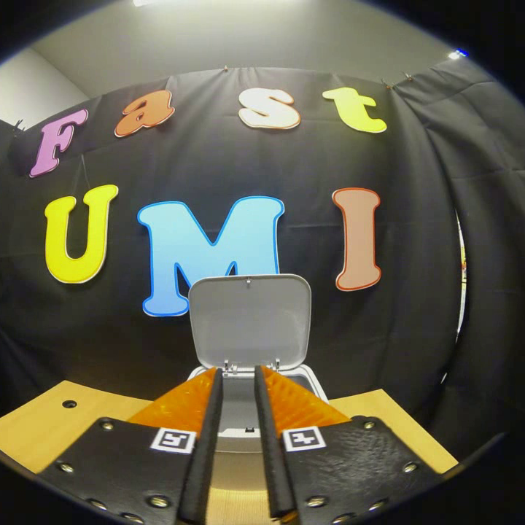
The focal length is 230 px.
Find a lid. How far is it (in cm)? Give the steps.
Position in the image: (250, 308)
Opposite edges: (191, 321), (309, 321)
Span in the image = 309 − 191 = 118 px
Actual span ≈ 18.5 cm
Distance = focal length × actual span ÷ span in the image = 230 × 18.5 ÷ 118 = 36.1 cm
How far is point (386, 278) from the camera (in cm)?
53.5
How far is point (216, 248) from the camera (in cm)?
50.3
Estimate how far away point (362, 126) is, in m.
0.511
